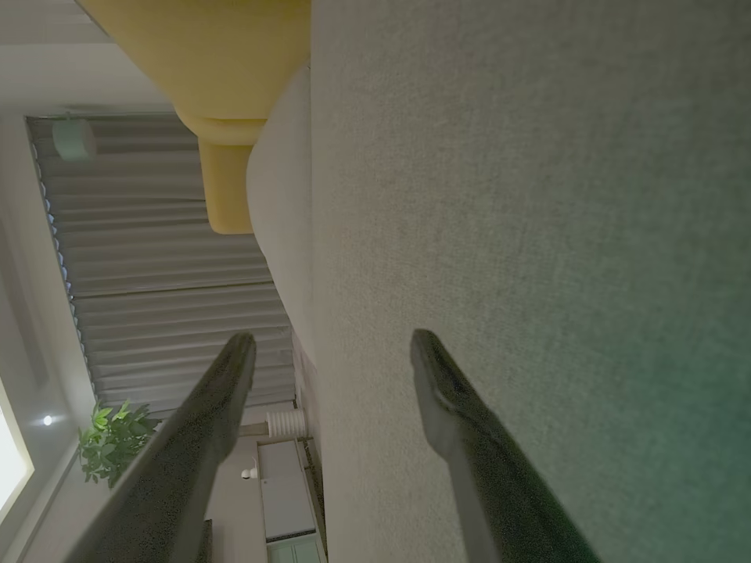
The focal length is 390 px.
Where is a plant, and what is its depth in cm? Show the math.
Pixel: (112, 441)
Endpoints: (84, 476), (132, 409)
Span in pixels = √((132 - 84)² + (476 - 409)²) = 82 px
Actual span ≈ 65.2 cm
Depth = focal length × actual span / span in pixels = 390 × 65.2 / 82 = 310.1 cm
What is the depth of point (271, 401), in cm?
436.5
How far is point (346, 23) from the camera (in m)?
0.228
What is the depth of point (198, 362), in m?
3.995
